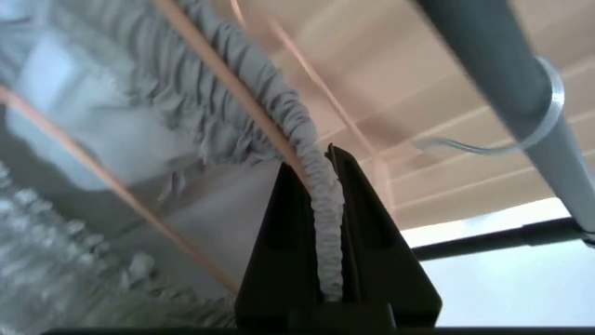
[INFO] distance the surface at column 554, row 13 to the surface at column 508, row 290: 37.1 inches
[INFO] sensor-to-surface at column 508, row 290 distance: 38.6 inches
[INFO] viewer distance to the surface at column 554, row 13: 14.4 inches
